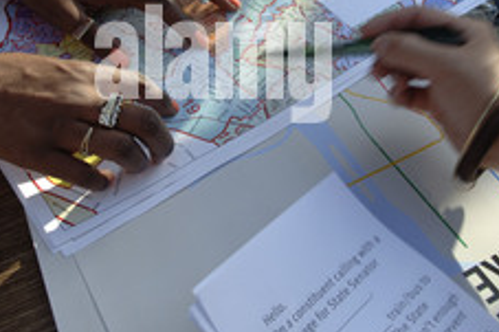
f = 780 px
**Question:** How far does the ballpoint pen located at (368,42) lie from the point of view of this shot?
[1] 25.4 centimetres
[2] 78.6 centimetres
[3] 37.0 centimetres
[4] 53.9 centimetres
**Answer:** 4

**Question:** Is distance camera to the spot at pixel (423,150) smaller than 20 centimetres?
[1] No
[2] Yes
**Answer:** 1

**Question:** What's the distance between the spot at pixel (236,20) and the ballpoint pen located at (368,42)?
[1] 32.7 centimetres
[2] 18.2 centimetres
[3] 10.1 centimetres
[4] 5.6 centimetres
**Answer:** 3

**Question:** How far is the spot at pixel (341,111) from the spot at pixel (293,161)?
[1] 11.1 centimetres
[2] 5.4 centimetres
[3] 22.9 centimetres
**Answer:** 2

